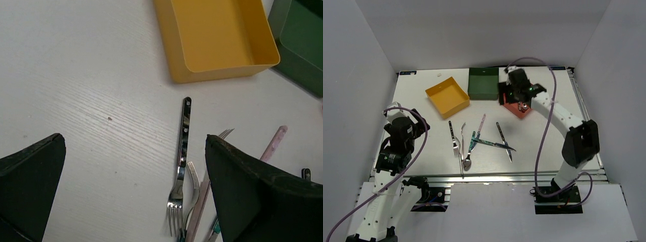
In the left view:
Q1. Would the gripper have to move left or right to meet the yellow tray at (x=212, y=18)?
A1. Right

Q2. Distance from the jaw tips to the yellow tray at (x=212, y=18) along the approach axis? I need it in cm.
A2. 35.7 centimeters

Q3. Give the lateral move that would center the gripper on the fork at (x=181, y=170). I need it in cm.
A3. Right by 6.4 centimeters

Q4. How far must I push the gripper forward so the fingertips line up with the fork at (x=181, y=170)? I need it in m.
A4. 0.095 meters

